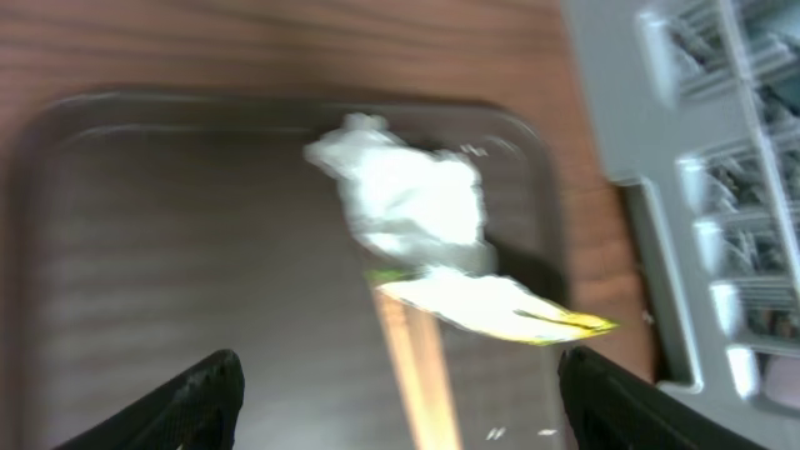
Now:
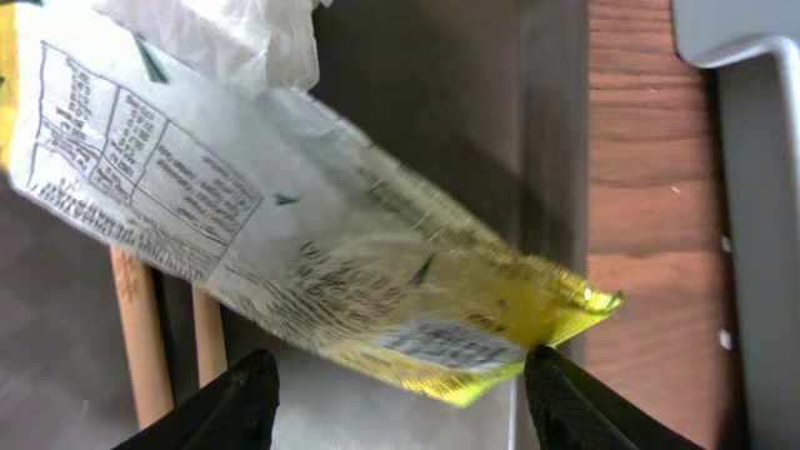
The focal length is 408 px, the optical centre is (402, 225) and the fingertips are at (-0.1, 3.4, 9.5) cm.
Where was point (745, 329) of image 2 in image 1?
[659, 316]
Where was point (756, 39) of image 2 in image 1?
[634, 176]
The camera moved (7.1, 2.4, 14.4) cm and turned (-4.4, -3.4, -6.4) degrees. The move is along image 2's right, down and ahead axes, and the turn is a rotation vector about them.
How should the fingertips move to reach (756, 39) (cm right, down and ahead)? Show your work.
Match in image 1: (634, 176)
Lens distortion: small
Without the rotation = (634, 176) rotated by (4.4, 3.4, 6.4) degrees = (676, 170)
Shift in y = 170 − 39 = 131 px
Pixels from centre = 170 − 225 = -55 px
Depth = (focal length × move down − pixels from centre × move ahead) ÷ shift = (408 × 2.4 − (-55) × 14.4) ÷ 131 = (979.2 − (-792)) ÷ 131 = 1771.2 ÷ 131 = 13.5 cm
Right of the camera ≈ 11.9 cm
Down from the camera ≈ -6.3 cm
From the fingertips = (right, down, depth) − fingertips = (11.9, -6.3, 13.5) − (-0.1, 3.4, 9.5) = (12.0, -9.7, 4.0) cm
Between the fingers? no
